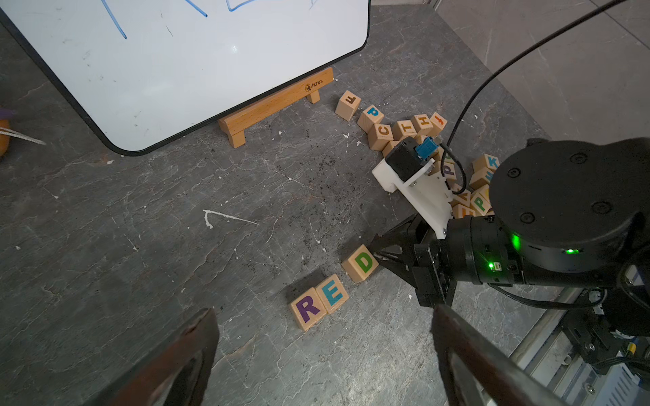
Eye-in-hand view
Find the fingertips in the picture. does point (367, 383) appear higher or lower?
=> Lower.
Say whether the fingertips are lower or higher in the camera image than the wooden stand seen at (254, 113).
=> Lower.
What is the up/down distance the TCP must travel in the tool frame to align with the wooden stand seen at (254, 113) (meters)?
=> Up: 0.043 metres.
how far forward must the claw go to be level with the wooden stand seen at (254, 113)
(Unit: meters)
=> Roughly 0.245 metres.
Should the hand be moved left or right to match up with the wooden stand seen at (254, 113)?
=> Left.
